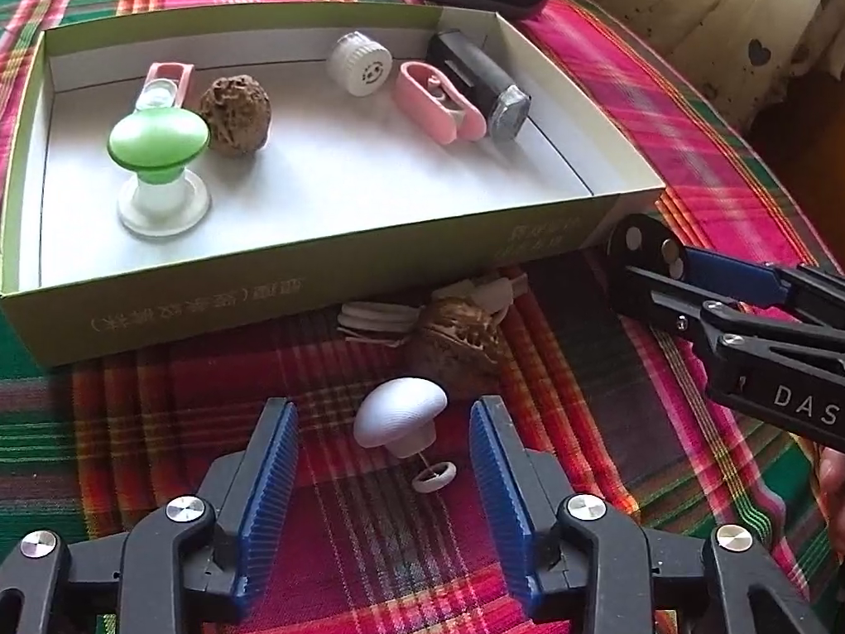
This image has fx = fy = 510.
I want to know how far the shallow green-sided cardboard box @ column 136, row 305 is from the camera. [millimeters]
Roughly 118 millimeters.
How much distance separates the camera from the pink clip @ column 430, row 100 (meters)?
Roughly 0.216 meters.
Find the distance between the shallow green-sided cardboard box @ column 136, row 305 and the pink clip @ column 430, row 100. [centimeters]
Roughly 15.5 centimeters.
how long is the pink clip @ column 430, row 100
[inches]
Roughly 1.9 inches.
